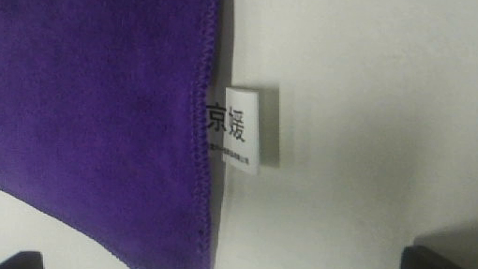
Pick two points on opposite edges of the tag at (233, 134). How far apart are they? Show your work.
Real span ≈ 2.3 cm
Edges: (232, 88), (234, 165)
Span in the image = sqrt((234 - 232)^2 + (165 - 88)^2) = 77 px
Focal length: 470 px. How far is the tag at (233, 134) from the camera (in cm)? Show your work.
Distance = focal length * real span / span in the image = 470 * 2.3 / 77 = 14.0 cm
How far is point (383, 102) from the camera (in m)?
0.111
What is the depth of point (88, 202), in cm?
18.6
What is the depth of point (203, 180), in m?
0.145
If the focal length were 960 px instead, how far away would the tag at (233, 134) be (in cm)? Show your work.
Distance = focal length * real span / span in the image = 960 * 2.3 / 77 = 28.7 cm
